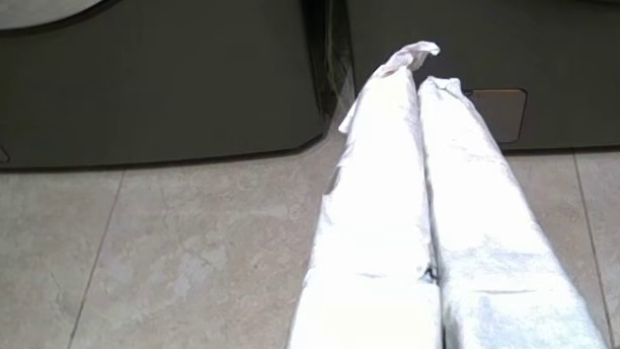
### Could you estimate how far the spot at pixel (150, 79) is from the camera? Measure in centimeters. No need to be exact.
86 cm from the camera.

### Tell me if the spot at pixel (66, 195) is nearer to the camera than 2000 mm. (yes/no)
yes

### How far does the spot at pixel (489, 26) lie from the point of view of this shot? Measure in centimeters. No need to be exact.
It's roughly 77 cm from the lens.

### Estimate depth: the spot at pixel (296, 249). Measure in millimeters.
About 927 mm.

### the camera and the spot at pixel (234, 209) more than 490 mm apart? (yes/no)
yes

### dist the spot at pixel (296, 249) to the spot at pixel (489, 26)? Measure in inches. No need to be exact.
Roughly 16 in.

